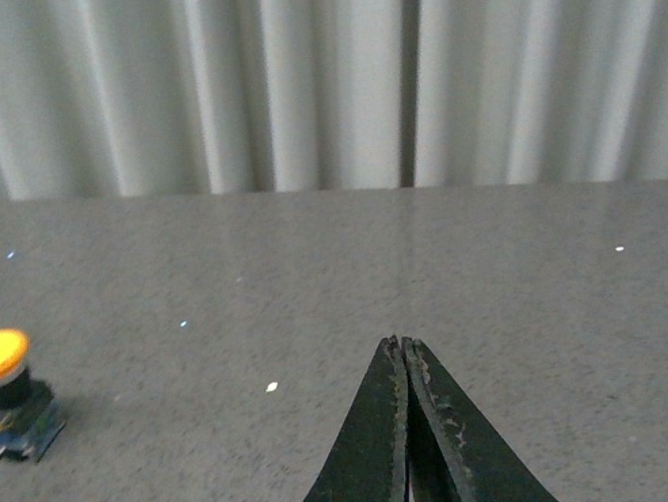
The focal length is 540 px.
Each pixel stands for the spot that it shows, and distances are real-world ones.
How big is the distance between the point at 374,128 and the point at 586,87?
0.259m

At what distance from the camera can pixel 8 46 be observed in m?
0.616

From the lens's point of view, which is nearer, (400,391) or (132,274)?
(400,391)

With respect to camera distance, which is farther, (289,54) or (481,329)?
(289,54)

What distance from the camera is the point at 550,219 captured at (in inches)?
22.80

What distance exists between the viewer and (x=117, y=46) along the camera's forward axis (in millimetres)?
608

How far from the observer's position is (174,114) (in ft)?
2.241

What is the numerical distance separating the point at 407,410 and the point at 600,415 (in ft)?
1.071

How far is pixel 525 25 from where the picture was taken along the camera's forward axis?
0.591 meters

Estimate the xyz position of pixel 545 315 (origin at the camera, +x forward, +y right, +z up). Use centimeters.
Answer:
(44.0, 17.3, -5.2)

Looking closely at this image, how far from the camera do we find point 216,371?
397 mm

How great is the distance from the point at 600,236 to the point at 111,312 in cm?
47.3

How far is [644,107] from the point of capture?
2.123ft

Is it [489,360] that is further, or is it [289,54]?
[289,54]

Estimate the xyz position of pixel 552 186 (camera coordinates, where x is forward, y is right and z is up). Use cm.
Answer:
(64.9, 26.5, 7.8)

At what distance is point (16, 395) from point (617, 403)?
37.5 cm

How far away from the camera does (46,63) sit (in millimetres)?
644

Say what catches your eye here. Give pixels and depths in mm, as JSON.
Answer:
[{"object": "yellow button", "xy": [0, 392], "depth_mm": 307}]
